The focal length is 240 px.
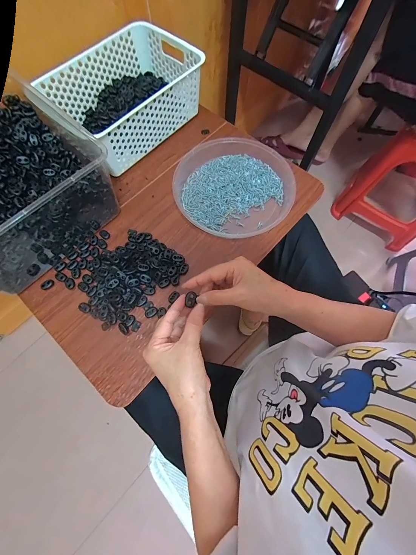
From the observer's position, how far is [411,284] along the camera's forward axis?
3.489 ft

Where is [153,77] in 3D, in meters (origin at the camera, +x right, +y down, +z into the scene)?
(-0.134, -0.490, 0.597)

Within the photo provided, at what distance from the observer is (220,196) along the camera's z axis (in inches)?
19.70

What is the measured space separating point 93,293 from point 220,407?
312 millimetres

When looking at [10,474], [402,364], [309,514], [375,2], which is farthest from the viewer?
[10,474]

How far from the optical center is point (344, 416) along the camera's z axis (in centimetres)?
20.5

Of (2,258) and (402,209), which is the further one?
(402,209)

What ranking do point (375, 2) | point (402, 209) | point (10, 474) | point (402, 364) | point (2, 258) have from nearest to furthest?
point (402, 364) < point (2, 258) < point (375, 2) < point (10, 474) < point (402, 209)

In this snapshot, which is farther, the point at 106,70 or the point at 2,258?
the point at 106,70

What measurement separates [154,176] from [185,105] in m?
0.170

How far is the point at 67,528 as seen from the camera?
0.863 m

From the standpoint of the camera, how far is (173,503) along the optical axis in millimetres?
487

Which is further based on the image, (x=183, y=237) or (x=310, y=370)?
(x=183, y=237)

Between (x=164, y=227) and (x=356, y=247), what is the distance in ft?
3.254

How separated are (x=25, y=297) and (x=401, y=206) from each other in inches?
59.29

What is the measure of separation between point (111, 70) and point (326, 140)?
0.947 meters

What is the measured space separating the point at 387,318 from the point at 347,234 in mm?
911

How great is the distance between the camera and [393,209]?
1190mm

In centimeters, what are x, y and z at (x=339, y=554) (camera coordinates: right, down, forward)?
(8.2, 17.3, 15.3)

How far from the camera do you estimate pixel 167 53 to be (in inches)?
21.60

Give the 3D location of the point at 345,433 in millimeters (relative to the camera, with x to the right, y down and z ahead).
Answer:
(109, 124, 193)

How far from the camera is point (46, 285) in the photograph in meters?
0.442

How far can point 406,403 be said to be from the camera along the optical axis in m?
0.189
